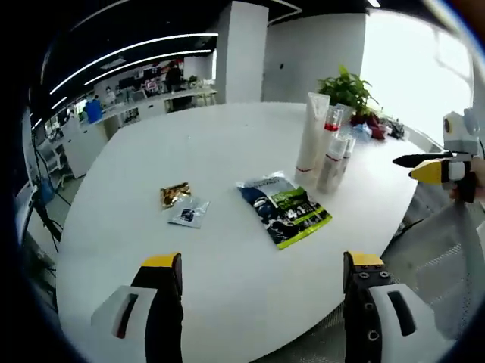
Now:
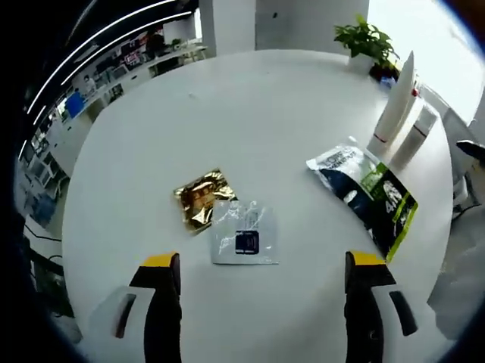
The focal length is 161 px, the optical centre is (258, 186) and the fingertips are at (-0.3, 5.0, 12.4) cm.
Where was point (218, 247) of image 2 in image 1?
[172, 216]
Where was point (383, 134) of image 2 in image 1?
[300, 164]
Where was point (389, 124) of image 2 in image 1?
[303, 156]
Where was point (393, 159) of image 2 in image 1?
[318, 186]
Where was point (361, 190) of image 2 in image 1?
[268, 200]
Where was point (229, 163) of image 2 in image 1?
[194, 179]
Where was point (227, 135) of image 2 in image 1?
[200, 165]
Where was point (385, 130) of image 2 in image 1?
[301, 160]
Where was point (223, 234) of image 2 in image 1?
[176, 210]
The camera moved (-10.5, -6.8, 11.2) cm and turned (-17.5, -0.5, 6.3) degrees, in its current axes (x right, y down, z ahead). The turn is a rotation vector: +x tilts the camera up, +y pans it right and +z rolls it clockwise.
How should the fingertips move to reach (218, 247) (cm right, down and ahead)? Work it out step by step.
In image 1: (172, 216)
Lens distortion: large, but it has little effect on this depth
With the camera's turn undone = (172, 216) rotated by (17.5, 0.5, -6.3) degrees = (176, 175)
Shift in y = 175 − 247 = -72 px
Pixels from centre = 175 − 186 = -11 px
Depth = (focal length × move down − pixels from centre × move ahead) / shift = (161 × (-6.8) − (-11) × 11.2) / (-72) = (-1094.8 − (-123.2)) / (-72) = -971.6 / (-72) = 13.5 cm
Right of the camera ≈ -3.6 cm
Down from the camera ≈ 5.6 cm
From the fingertips = (right, down, depth) − fingertips = (-3.6, 5.6, 13.5) − (-0.3, 5.0, 12.4) = (-3.3, 0.6, 1.1) cm
Would closing now pinch that exact spot? maybe
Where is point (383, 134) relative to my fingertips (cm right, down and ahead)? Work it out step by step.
In image 1: (300, 164)
Lens distortion: too large to triangulate
Depth by eye ≈ 17.3 cm
Right of the camera ≈ 18.2 cm
Down from the camera ≈ -7.6 cm
From the fingertips = (right, down, depth) − fingertips = (18.2, -7.6, 17.3) − (-0.3, 5.0, 12.4) = (18.5, -12.6, 4.9) cm
Would closing now pinch that exact spot? no
